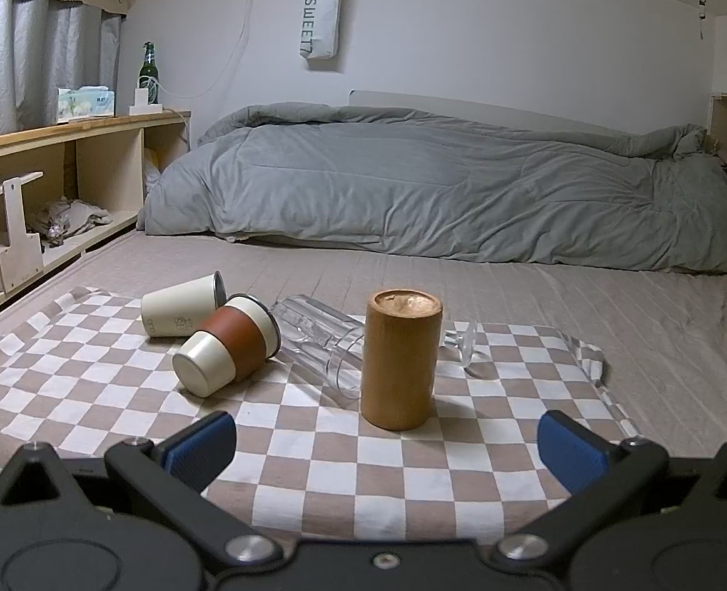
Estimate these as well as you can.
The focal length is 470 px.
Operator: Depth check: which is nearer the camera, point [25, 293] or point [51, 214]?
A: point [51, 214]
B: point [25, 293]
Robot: B
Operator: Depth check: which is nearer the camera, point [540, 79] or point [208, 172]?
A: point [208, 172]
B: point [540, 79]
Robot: A
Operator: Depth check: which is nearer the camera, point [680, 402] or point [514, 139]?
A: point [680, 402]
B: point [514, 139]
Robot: A
